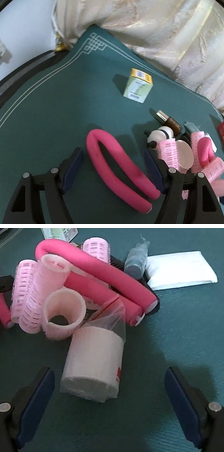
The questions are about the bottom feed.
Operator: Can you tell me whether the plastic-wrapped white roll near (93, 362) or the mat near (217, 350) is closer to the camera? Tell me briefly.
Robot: The nearer one is the plastic-wrapped white roll.
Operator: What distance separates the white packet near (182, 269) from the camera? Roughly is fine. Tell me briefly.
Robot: About 17 cm.
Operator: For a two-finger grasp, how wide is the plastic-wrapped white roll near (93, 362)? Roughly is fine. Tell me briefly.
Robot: roughly 3 cm
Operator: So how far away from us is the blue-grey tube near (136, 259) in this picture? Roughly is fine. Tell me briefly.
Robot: Maybe 16 cm.
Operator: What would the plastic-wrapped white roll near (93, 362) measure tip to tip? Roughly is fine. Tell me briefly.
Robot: Maybe 6 cm.
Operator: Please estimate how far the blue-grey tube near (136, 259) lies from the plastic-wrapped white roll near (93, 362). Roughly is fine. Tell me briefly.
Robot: My estimate is 10 cm.
